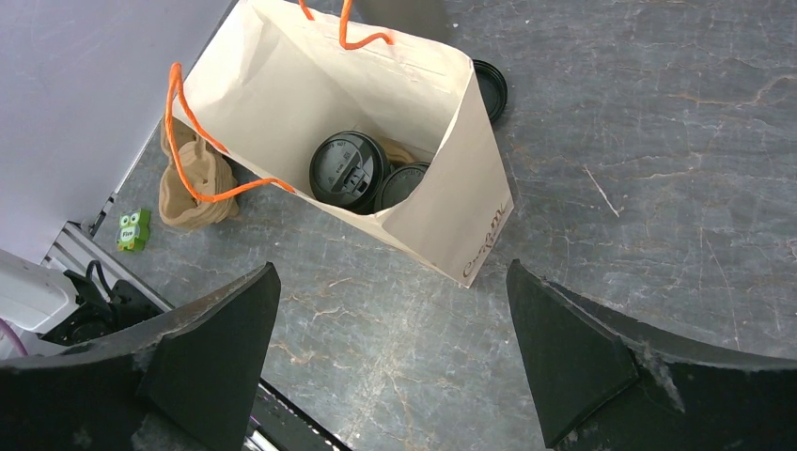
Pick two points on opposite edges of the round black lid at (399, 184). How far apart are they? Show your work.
Physical span ≈ 6.5 cm
Opposite edges: (375, 209), (421, 163)
Apparent span = √((421 - 375)² + (209 - 163)²) = 65 px
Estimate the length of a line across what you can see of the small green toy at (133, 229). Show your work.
Physical span ≈ 6.6 cm
Opposite edges: (132, 251), (134, 212)
Apparent span = √((134 - 132)² + (251 - 212)²) = 39 px
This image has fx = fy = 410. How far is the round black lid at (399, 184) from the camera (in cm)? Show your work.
Depth = focal length · physical span / apparent span = 410 · 6.5 / 65 = 41.0 cm
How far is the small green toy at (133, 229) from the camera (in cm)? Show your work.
Depth = focal length · physical span / apparent span = 410 · 6.6 / 39 = 69.4 cm
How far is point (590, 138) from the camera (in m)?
0.47
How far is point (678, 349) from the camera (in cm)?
7.1
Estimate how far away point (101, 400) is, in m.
0.06
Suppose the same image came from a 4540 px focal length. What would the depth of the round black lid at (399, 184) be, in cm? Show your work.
Depth = focal length · physical span / apparent span = 4540 · 6.5 / 65 = 454.0 cm
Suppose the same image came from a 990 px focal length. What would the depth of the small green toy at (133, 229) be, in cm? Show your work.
Depth = focal length · physical span / apparent span = 990 · 6.6 / 39 = 167.5 cm
